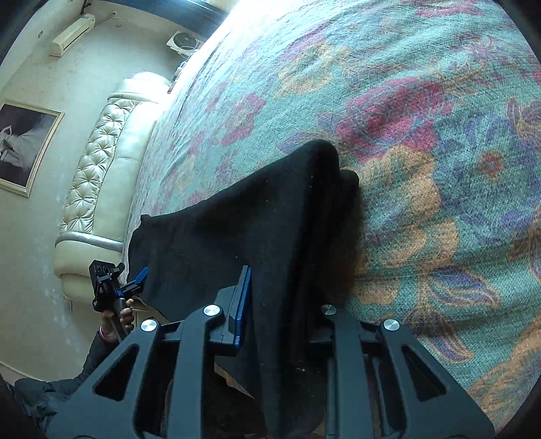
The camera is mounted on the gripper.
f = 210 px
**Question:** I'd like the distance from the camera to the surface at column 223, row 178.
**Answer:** 21.3 cm

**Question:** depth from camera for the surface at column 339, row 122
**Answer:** 11.6 cm

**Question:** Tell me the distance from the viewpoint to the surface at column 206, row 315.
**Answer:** 7.5 cm

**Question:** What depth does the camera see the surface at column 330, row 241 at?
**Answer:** 10.6 cm

